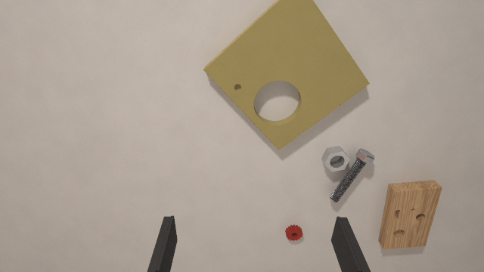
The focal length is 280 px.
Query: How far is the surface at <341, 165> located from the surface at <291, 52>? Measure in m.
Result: Approximately 0.147 metres
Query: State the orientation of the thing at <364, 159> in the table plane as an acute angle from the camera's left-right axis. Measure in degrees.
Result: Approximately 66 degrees
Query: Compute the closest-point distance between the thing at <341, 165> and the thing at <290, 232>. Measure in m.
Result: Approximately 0.101 metres
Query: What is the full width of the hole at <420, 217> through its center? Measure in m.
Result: Approximately 0.012 metres
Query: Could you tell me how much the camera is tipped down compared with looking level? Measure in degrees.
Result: Approximately 63 degrees
